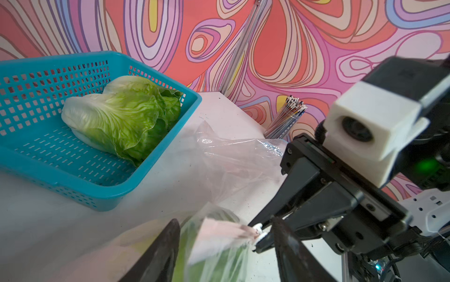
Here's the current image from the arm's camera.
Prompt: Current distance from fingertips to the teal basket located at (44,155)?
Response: Approximately 350 mm.

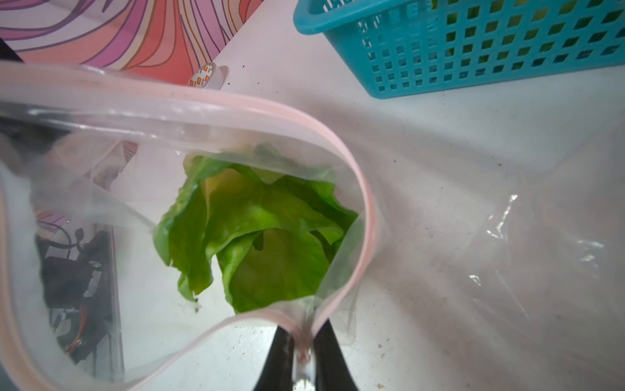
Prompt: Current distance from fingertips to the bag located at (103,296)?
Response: Approximately 374 mm.

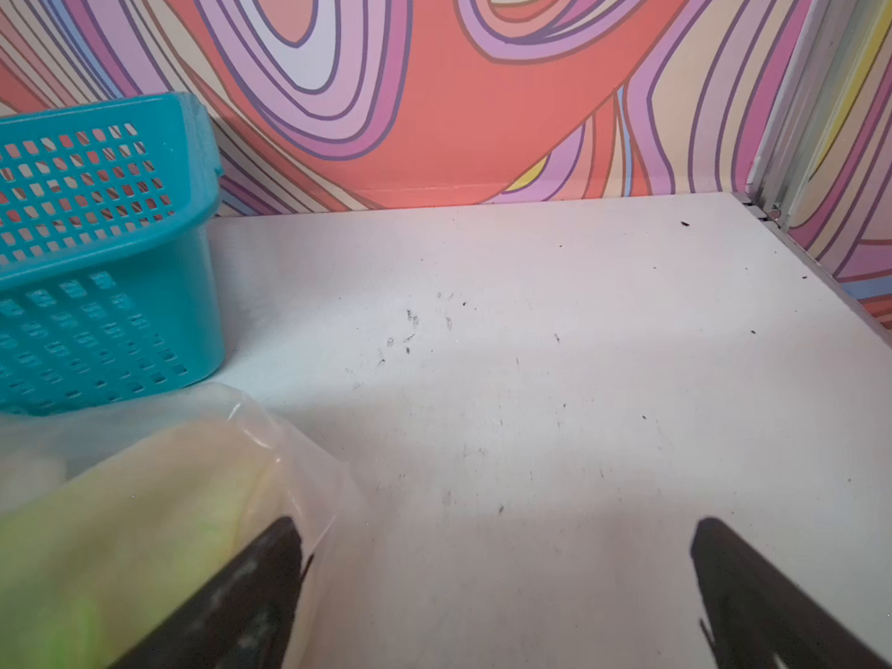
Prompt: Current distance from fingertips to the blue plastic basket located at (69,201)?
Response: Approximately 448 mm.

